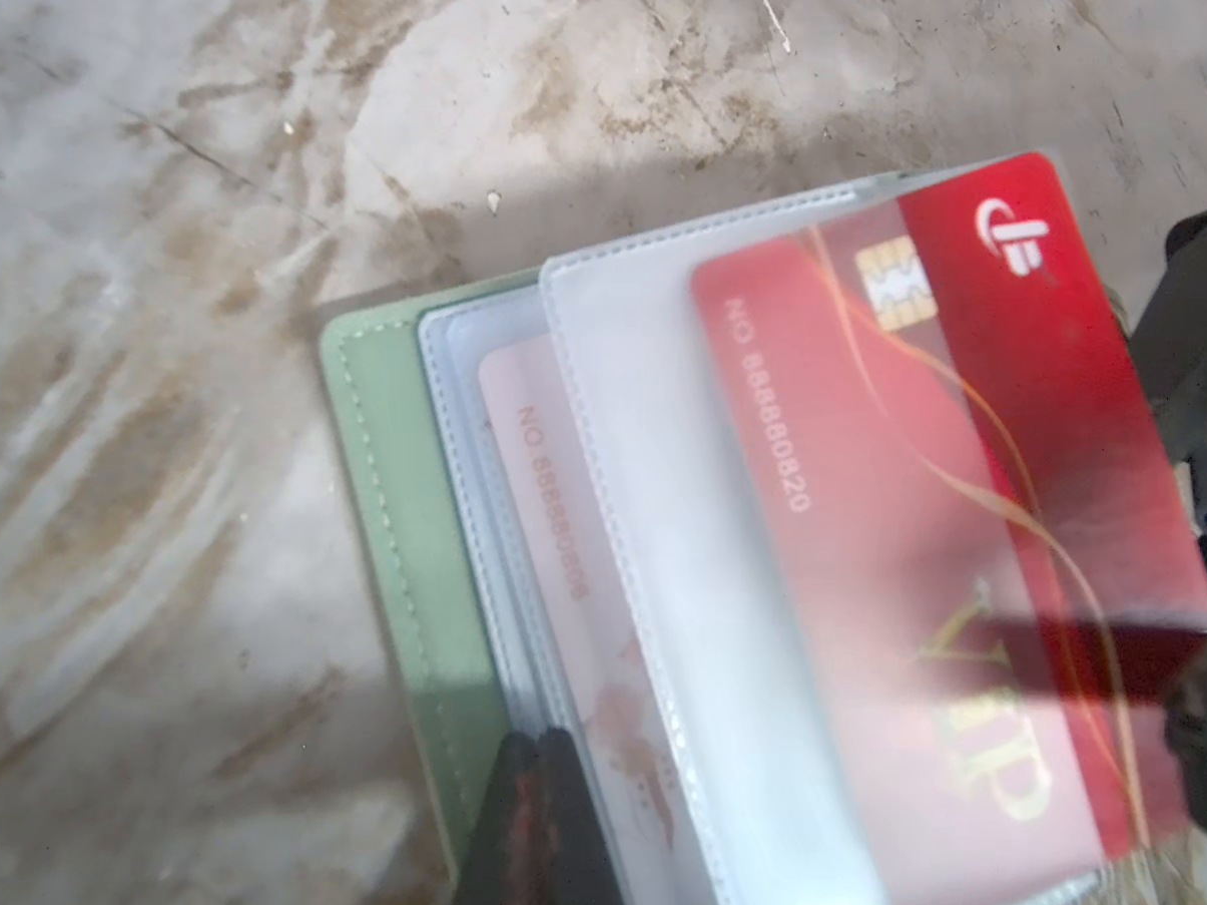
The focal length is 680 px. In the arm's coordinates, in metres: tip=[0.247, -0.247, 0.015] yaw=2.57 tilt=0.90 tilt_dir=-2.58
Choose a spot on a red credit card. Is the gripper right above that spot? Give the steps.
Red credit card: pixel (964, 479)
Going straight down, the gripper lands at: (504, 776)
Gap right in the image ≈ 0.042 m
Gap up in the image ≈ 0.035 m
Image right, in the arm's axes = (cos(yaw), sin(yaw)) = (cos(2.57), sin(2.57)) = (-0.841, 0.541)
Image up, in the arm's axes = (-sin(yaw), cos(yaw)) = (-0.541, -0.841)
Move = gap right × image right + gap up × image up = 0.042 × (-0.841, 0.541) + 0.035 × (-0.541, -0.841) = (-0.054, -0.007) m
Target = tip + move = (0.247, -0.247) + (-0.054, -0.007) = (0.193, -0.254) m
Distance to move = √((-0.054)² + (-0.007)²) = 0.054 m
Lined up (within 0.02 m)? 0.054 ≥ 0.02, so no
